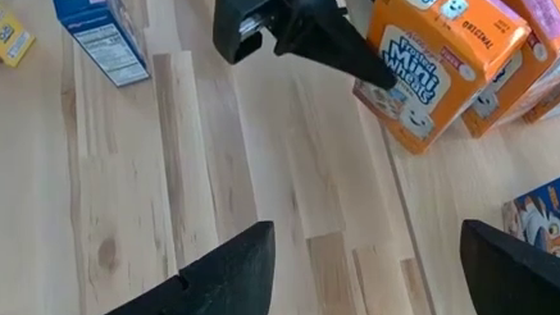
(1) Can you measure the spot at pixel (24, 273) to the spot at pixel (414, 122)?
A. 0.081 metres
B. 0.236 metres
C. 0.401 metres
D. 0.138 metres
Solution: C. 0.401 metres
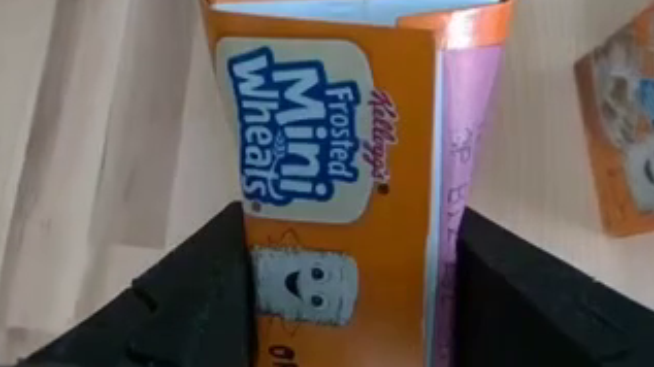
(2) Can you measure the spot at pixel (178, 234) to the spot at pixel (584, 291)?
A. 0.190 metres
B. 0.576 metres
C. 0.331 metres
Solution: C. 0.331 metres
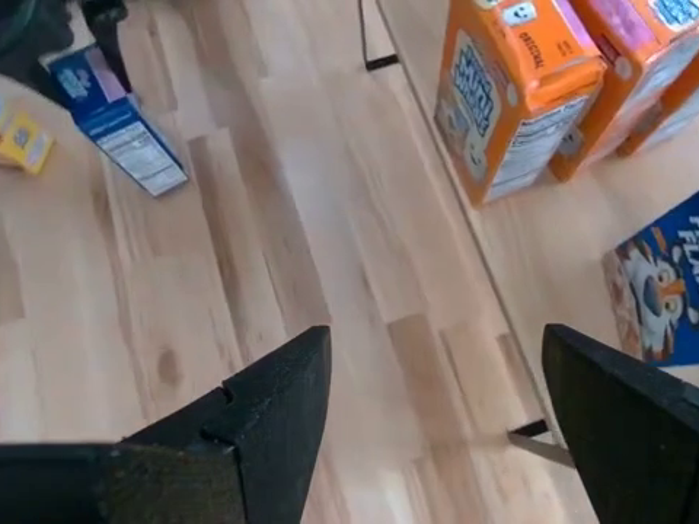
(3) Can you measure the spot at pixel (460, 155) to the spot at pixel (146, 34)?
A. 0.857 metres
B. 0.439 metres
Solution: B. 0.439 metres
